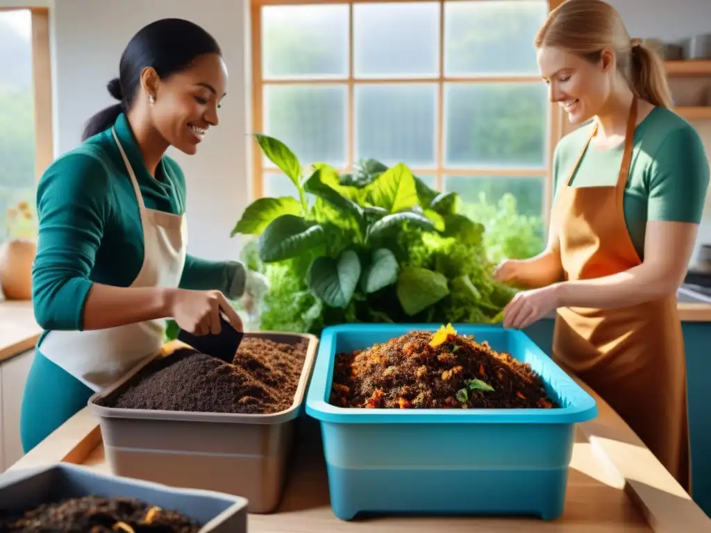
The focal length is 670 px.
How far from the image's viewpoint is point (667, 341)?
1.48 m

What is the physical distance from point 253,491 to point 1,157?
244cm

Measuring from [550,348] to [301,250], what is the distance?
1.10 m

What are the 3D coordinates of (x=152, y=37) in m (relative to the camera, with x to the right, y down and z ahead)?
(-0.34, -0.38, 1.11)

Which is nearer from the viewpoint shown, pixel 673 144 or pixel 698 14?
pixel 673 144

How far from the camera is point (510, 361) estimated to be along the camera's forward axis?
42.2 inches

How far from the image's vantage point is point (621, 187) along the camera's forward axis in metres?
1.39

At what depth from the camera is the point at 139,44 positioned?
1128 millimetres

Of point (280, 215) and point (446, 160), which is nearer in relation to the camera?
point (280, 215)

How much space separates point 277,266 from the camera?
158 cm

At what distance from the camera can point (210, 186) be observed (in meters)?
2.46

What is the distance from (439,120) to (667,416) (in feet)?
4.72

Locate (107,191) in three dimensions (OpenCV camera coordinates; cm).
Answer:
(-39, -12, 104)

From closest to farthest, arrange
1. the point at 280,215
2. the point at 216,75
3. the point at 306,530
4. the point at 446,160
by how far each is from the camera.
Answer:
the point at 306,530 < the point at 216,75 < the point at 280,215 < the point at 446,160

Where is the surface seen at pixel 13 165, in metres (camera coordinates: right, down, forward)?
(-1.40, -0.41, 2.73)

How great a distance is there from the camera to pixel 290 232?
4.74 ft

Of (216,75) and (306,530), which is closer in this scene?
(306,530)

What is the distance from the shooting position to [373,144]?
2600 millimetres

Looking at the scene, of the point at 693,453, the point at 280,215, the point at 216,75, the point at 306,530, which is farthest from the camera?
the point at 693,453

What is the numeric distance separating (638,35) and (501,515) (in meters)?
2.06

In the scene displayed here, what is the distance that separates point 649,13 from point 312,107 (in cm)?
126

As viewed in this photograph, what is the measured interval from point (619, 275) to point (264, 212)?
797mm

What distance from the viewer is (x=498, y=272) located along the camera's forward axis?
152cm
